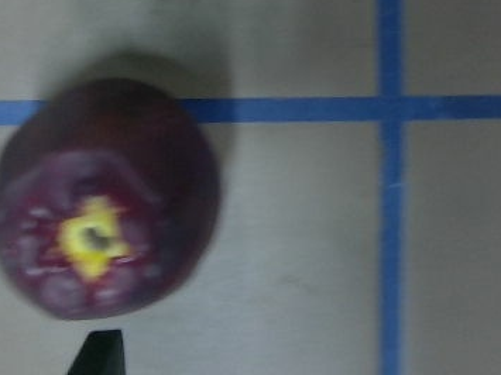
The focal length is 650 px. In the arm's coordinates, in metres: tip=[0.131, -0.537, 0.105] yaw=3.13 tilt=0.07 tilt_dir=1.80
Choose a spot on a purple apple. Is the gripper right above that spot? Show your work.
Purple apple: pixel (100, 223)
Going straight down, the gripper lands at: (297, 202)
Error right in the picture ≈ -0.058 m
Error up in the picture ≈ 0.021 m, ignoring height (the point only appears below the landing spot because of the viewpoint)
Picture right, in the arm's axes = (cos(yaw), sin(yaw)) = (cos(3.13), sin(3.13)) = (-1.000, 0.012)
Picture up, in the arm's axes = (-sin(yaw), cos(yaw)) = (-0.012, -1.000)
Move = error right × picture right + error up × picture up = -0.058 × (-1.000, 0.012) + 0.021 × (-0.012, -1.000) = (0.058, -0.022) m
New position = tip + move = (0.131, -0.537) + (0.058, -0.022) = (0.189, -0.559) m
Length of the move = √(0.058² + (-0.022)²) = 0.062 m
Lined up (within 0.02 m)? 0.062 ≥ 0.02, so no
